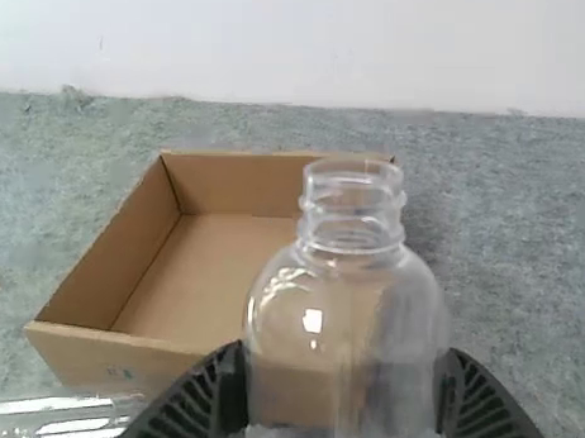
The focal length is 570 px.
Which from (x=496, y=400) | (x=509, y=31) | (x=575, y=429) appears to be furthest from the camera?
(x=509, y=31)

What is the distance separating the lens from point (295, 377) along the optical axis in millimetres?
114

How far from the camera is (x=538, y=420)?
24.2 cm

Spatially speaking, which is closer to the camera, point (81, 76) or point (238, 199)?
point (238, 199)

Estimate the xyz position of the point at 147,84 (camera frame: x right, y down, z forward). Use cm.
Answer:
(-13.1, -12.2, 54.2)

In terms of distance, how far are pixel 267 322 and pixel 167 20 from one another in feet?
1.40

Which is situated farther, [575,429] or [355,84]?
[355,84]

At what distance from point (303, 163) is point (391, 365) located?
253 mm

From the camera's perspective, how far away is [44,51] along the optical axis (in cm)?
56.1

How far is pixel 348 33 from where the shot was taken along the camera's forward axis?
17.45 inches

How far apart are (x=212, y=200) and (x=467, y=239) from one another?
6.69 inches

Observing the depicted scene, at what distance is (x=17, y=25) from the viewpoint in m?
0.55

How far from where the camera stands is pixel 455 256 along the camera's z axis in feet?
1.06

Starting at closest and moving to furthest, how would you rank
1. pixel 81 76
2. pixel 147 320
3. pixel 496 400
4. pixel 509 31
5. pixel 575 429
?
pixel 496 400
pixel 575 429
pixel 147 320
pixel 509 31
pixel 81 76

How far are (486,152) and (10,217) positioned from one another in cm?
34.7

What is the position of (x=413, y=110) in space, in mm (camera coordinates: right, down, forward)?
(96, -86, 451)

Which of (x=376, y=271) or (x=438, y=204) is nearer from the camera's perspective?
(x=376, y=271)

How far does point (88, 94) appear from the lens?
1.882 ft

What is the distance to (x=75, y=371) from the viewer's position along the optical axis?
0.29 metres

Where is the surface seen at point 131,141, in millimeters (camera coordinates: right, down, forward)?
(-134, -64, 495)

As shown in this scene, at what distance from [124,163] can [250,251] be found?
164 mm

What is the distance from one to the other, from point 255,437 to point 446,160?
0.31 metres

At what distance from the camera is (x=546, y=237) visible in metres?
0.32
